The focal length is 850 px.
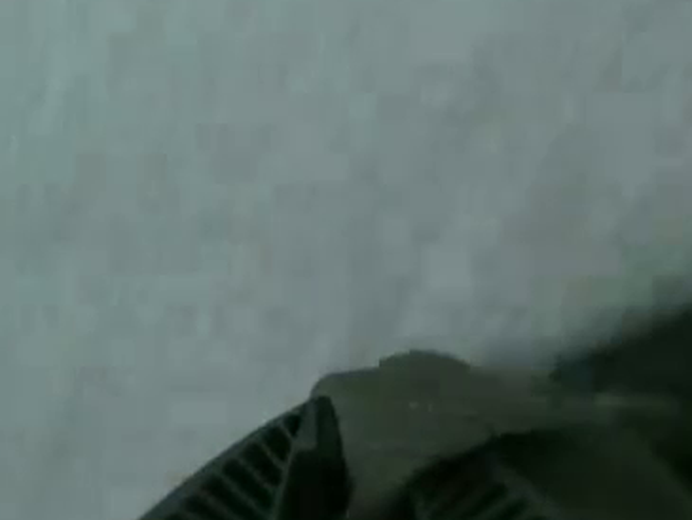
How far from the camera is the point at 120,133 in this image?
46.4cm

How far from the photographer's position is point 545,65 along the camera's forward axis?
15.85 inches

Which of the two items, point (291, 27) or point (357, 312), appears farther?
point (291, 27)

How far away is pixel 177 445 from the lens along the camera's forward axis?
1.235 ft

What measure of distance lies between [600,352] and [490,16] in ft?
0.604

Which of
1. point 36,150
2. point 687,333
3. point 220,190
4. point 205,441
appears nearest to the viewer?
point 687,333

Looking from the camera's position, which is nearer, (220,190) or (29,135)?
(220,190)

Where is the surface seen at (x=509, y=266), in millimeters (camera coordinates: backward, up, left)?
(-364, -3, -70)

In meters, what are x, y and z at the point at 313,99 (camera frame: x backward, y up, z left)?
(-0.435, 0.081, 0.016)

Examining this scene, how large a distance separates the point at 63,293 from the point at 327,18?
0.638 feet

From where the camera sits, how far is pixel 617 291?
1.130ft

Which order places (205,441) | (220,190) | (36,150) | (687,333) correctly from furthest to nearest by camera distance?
(36,150) > (220,190) > (205,441) > (687,333)

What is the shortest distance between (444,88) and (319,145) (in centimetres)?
6.7

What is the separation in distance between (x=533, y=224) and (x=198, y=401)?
16.7 centimetres

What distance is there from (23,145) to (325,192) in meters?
0.182

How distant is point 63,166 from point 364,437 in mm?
382

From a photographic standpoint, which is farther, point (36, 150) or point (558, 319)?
point (36, 150)

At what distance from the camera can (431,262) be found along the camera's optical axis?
37.5 cm

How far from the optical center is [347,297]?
14.96 inches

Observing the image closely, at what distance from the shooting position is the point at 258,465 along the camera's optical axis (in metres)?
0.119

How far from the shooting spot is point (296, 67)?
448 millimetres

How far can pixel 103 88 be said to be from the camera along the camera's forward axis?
0.483 metres

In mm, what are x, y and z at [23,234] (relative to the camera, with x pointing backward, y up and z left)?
(-454, 13, 165)
